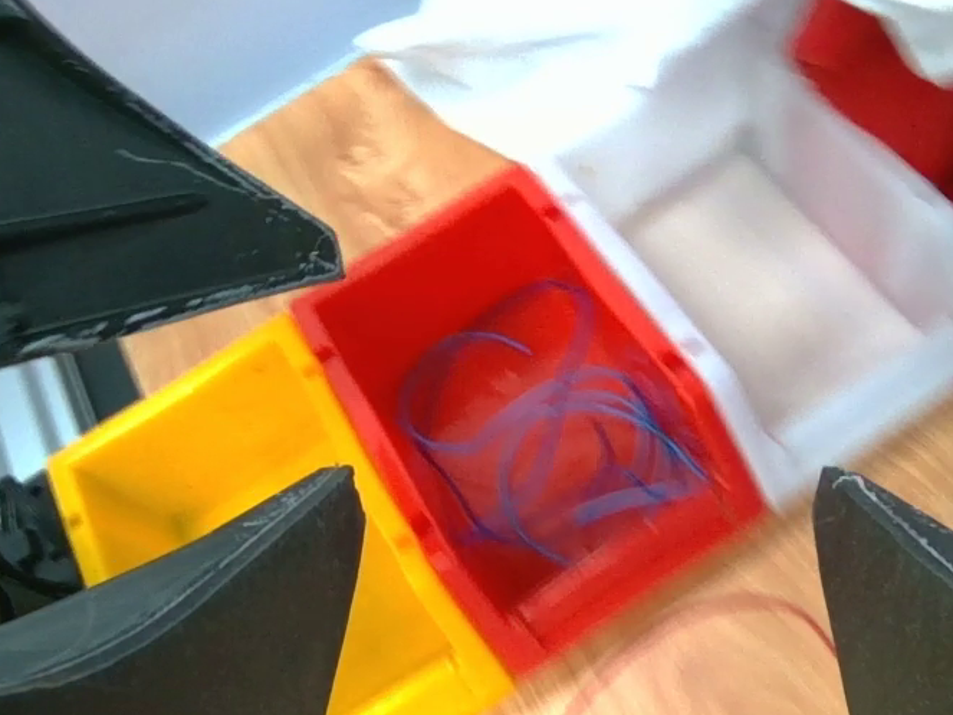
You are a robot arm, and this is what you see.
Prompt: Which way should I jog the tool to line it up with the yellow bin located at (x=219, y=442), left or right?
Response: left

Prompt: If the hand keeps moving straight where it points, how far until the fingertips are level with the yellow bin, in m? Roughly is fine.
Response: 0.17 m

